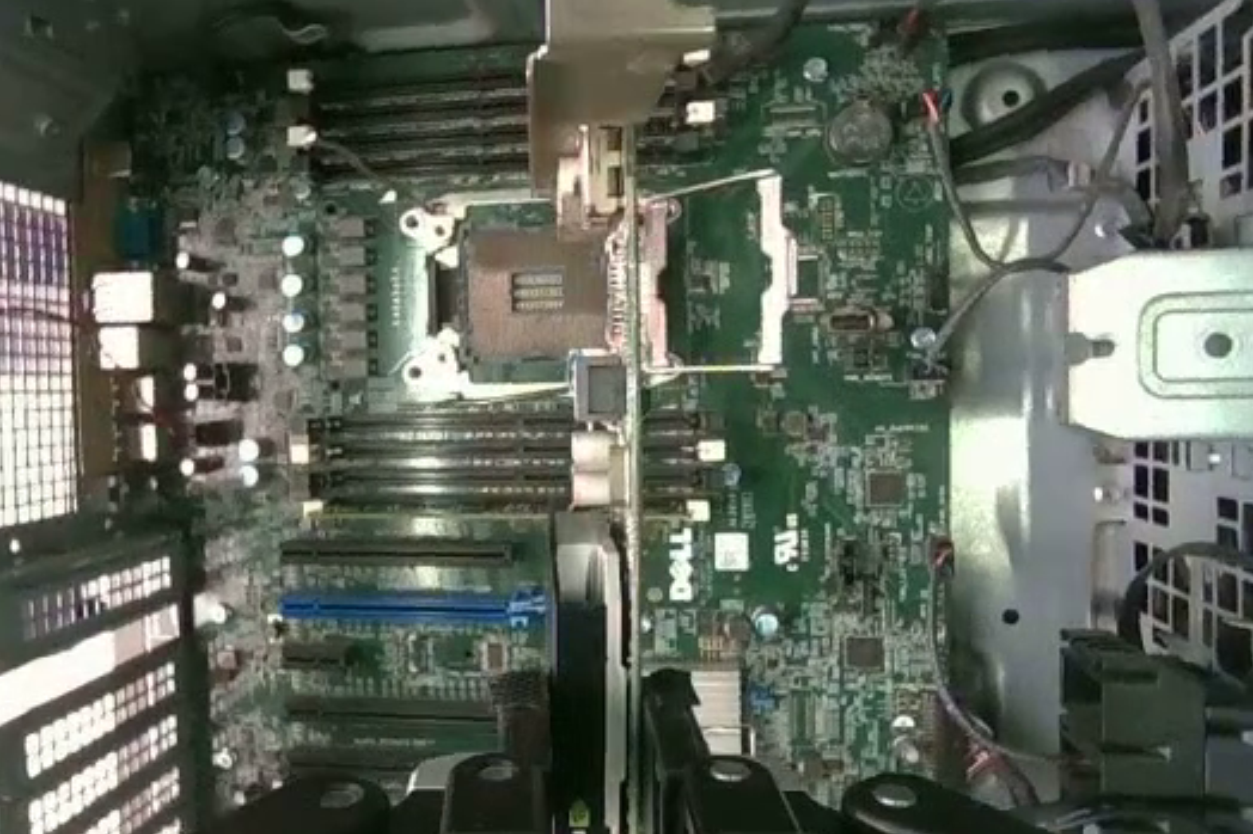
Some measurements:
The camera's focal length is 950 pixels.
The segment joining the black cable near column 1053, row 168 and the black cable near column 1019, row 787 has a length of 21.8 centimetres.
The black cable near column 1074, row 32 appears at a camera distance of 32.5 centimetres.
